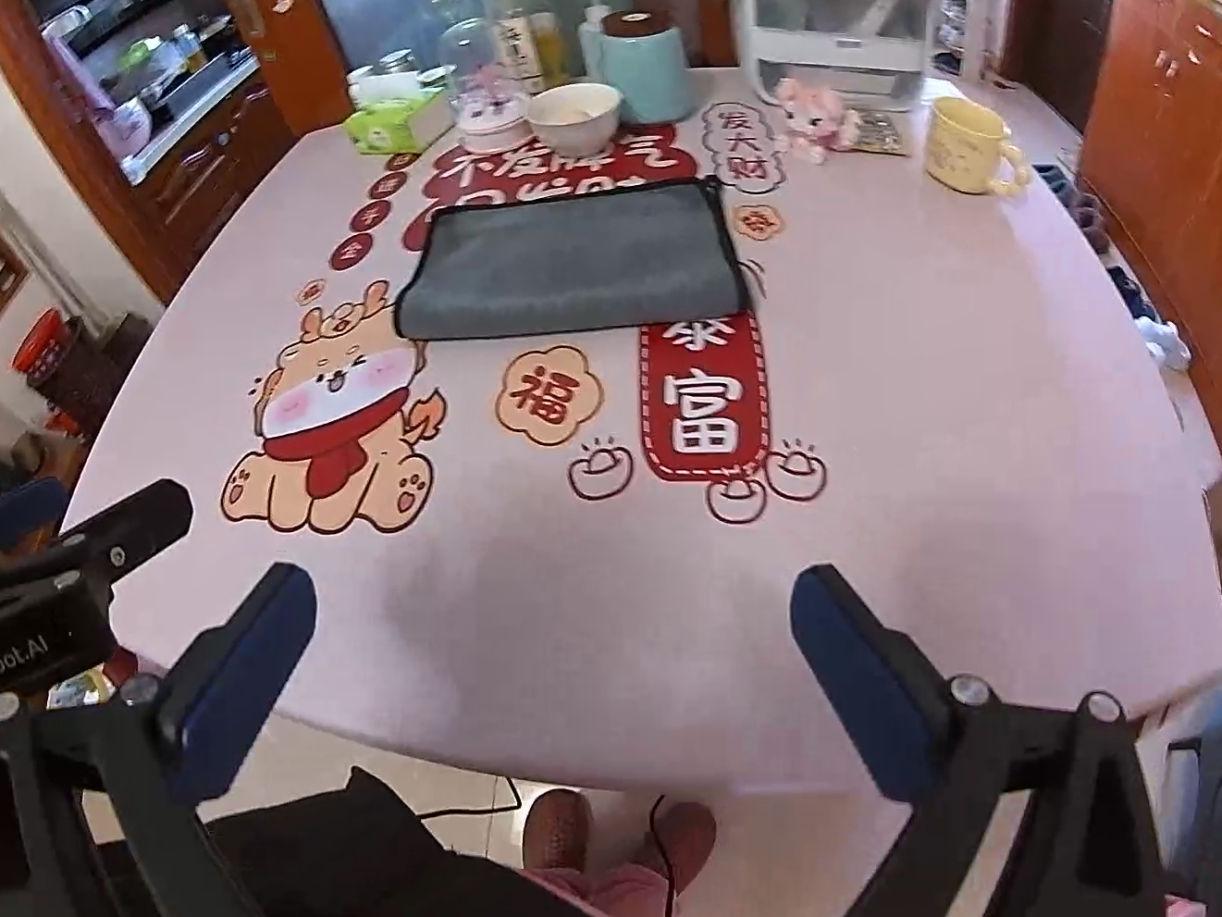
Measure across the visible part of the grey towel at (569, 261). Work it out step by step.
Real size: about 29.2 cm
Edge pixels: (413, 277), (732, 246)
Size in the image = sqrt((732 - 413)^2 + (277 - 246)^2) = 321 px
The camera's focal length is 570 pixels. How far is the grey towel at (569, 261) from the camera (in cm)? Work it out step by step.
Distance from the camera = focal length * real size / size in the image = 570 * 29.2 / 321 = 51.9 cm
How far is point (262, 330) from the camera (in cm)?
55.6
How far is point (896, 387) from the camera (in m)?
0.36
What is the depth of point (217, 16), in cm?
156.3
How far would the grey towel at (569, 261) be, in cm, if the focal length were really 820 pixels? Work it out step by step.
Distance from the camera = focal length * real size / size in the image = 820 * 29.2 / 321 = 74.6 cm
